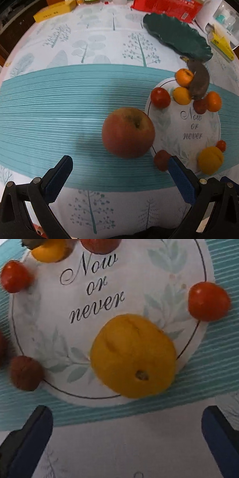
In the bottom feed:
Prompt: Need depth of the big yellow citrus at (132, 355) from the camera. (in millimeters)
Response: Roughly 123 mm.

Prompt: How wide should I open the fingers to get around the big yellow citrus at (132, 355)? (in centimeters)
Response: 5.4 cm, roughly.

